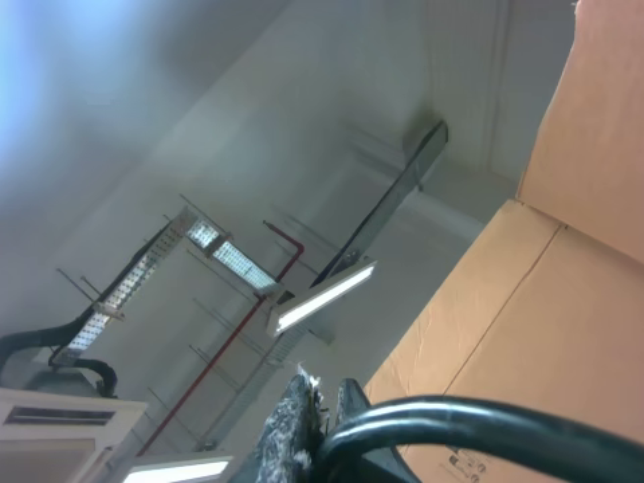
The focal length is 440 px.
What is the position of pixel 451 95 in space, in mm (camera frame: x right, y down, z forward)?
(1091, -1224, 3619)

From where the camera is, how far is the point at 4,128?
1.720 meters

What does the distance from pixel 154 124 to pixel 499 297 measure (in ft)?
6.423

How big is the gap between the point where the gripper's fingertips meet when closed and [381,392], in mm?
990

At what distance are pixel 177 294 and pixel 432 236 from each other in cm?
246.8

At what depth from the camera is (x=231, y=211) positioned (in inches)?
124.94

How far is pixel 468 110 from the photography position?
362.3 cm

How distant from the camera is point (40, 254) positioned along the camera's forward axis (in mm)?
2160

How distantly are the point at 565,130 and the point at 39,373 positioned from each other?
8.313 ft

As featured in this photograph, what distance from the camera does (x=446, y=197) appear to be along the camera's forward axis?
4423 millimetres

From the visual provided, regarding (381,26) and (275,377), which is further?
(275,377)

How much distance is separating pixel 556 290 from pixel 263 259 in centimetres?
305.9

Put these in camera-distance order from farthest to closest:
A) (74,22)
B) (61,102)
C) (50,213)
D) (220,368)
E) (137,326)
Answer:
(220,368) > (137,326) > (50,213) > (61,102) > (74,22)

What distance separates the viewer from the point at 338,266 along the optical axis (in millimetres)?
4296

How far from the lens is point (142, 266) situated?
7.909ft

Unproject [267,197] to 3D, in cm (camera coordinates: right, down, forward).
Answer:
(-42.3, -34.2, 343.7)

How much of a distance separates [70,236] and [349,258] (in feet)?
8.526

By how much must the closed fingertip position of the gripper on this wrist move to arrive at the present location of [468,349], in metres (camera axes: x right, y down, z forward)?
(0.335, 0.213, 0.893)

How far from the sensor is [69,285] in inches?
93.73

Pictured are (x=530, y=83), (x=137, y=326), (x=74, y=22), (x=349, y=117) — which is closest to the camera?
(x=74, y=22)

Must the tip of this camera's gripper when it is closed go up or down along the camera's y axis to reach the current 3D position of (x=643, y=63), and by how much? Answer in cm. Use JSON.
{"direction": "up", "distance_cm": 25.3}

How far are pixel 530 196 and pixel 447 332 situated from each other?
0.362m

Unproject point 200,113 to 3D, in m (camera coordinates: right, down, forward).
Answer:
(-0.689, -0.729, 2.489)

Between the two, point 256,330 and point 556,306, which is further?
point 256,330

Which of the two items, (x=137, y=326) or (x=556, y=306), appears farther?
(x=137, y=326)

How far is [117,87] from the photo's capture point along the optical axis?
6.578 ft

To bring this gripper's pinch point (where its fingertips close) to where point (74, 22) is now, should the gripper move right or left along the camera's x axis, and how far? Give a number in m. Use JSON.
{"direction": "left", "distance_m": 0.969}
